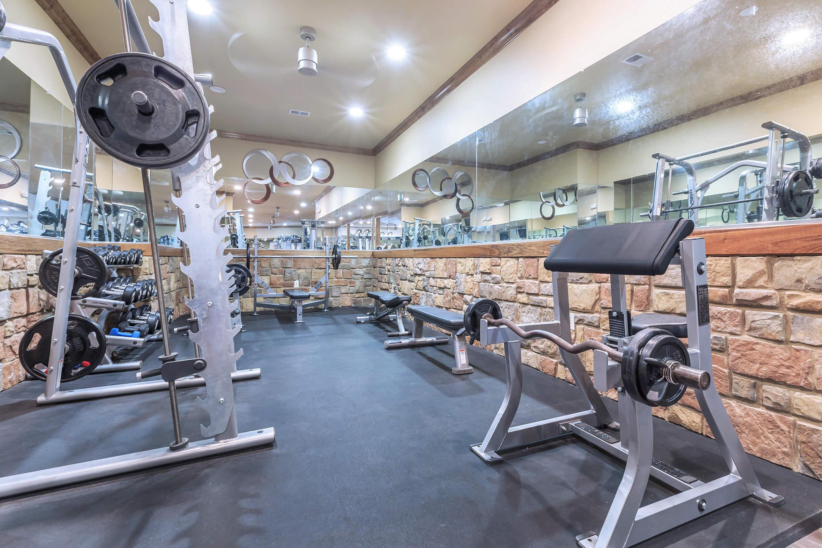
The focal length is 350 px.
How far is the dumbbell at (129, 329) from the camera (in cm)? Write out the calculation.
Edges: (111, 329), (148, 331)
Physical span ≈ 30.2 cm
Apparent span = √((148 − 111)² + (331 − 329)²) = 37 px
Distance = focal length × physical span / apparent span = 350 × 30.2 / 37 = 285.7 cm
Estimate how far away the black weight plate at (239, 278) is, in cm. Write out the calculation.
Edges: (239, 263), (239, 295)
Physical span ≈ 33.9 cm
Apparent span = 295 − 263 = 32 px
Distance = focal length × physical span / apparent span = 350 × 33.9 / 32 = 370.8 cm
